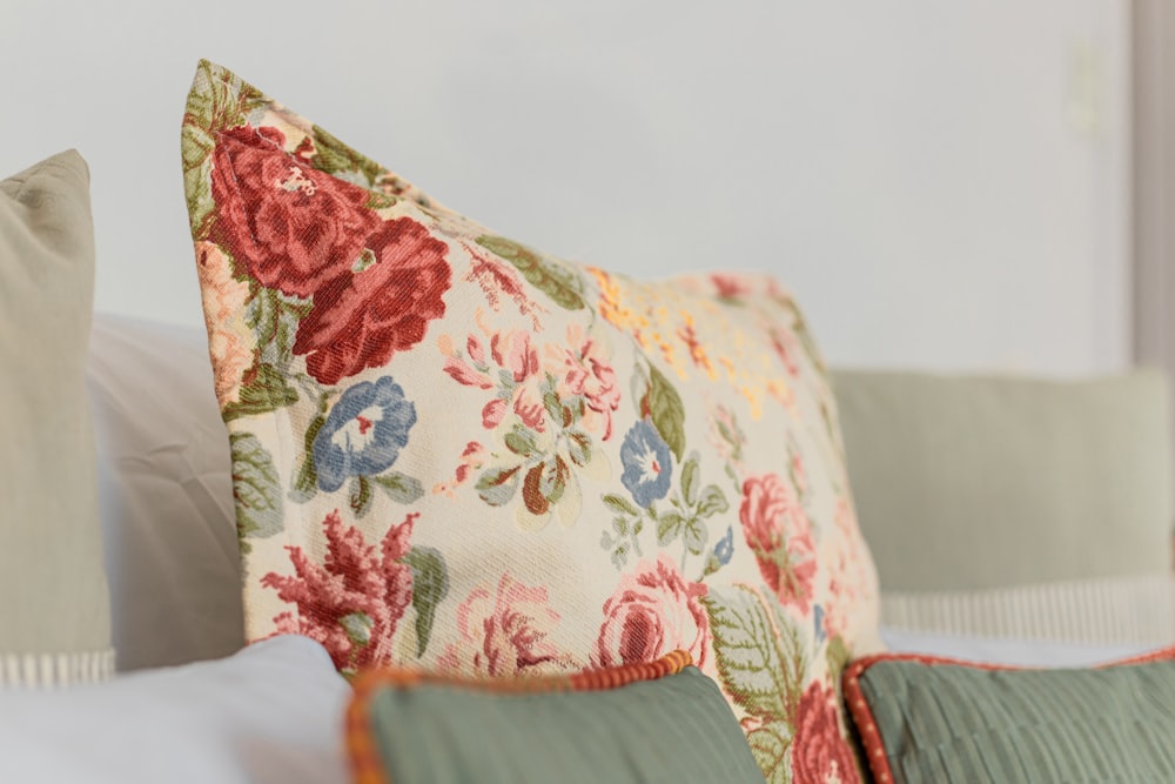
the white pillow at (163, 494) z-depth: 1.46 metres.
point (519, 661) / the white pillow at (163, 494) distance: 0.35 metres.
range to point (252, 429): 1.29 metres.
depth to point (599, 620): 1.31 metres.
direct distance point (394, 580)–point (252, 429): 0.14 metres.
